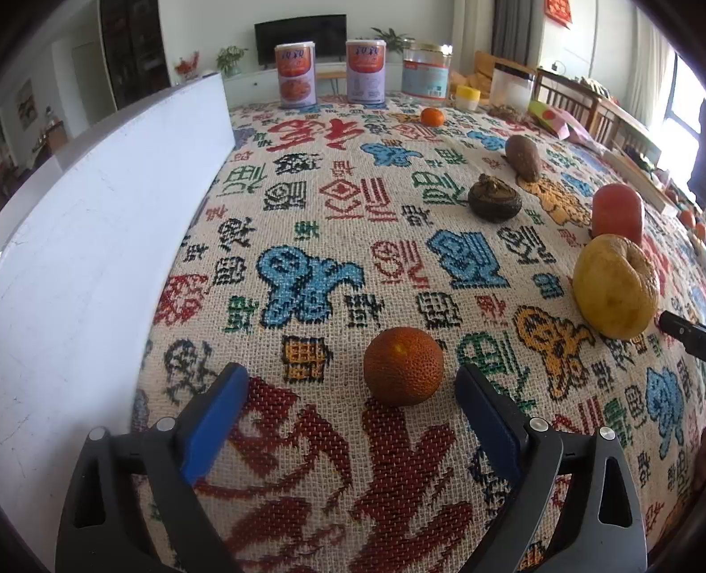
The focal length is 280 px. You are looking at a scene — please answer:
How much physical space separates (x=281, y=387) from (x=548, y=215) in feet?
0.820

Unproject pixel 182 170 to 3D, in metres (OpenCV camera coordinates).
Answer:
(-0.127, -0.088, 0.164)

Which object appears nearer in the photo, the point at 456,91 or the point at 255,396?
the point at 255,396

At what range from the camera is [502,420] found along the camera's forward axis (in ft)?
0.224

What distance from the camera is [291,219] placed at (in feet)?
0.595

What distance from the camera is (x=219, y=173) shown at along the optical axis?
0.236 m

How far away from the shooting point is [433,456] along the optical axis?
0.299 ft

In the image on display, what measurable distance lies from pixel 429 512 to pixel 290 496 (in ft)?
0.178

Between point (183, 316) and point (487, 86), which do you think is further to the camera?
point (487, 86)

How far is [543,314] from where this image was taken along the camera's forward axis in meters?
0.132

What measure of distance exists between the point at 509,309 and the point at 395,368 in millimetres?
85

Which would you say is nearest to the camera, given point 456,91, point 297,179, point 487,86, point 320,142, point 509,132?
point 297,179

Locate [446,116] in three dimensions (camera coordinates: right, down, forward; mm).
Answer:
(149, -270, 359)

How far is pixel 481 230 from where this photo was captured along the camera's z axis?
0.177 metres

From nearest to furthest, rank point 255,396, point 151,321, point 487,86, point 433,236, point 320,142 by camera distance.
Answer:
point 255,396 < point 151,321 < point 433,236 < point 320,142 < point 487,86

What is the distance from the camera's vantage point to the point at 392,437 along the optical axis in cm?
9.7

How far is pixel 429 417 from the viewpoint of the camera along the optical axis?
102mm

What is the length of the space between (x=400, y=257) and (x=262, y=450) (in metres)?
0.125

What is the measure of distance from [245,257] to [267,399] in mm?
90

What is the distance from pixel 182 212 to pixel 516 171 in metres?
0.318

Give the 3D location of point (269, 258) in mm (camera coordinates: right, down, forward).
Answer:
(-50, -17, 158)

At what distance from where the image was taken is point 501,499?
2.97 inches

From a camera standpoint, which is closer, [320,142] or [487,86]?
[320,142]
